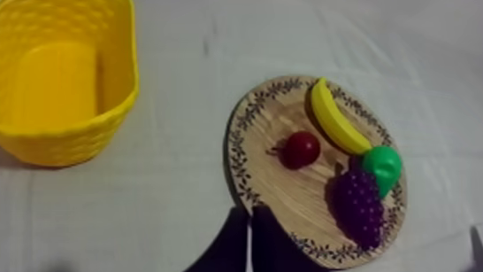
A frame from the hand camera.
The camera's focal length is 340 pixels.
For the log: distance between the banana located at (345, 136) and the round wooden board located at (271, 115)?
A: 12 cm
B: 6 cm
A: 12 cm
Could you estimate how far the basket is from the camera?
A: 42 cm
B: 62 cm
A: 42 cm
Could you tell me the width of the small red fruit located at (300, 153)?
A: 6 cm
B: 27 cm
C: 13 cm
A: 6 cm
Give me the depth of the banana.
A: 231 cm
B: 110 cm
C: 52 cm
C: 52 cm
